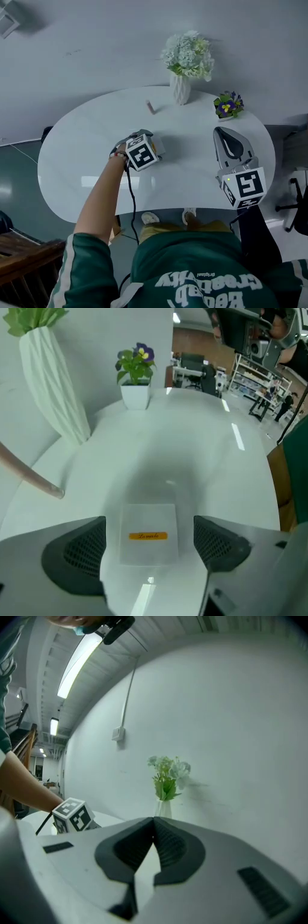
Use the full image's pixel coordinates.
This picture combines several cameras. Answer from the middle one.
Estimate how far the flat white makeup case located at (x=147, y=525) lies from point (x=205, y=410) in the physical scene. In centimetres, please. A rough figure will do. 34 centimeters
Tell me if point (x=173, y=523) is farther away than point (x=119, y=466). Nope
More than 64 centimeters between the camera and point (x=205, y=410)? Nope
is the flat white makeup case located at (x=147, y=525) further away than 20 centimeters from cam Nope
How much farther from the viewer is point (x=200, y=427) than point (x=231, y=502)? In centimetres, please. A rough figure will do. 10 centimeters
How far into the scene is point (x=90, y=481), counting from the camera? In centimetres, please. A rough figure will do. 15 centimeters
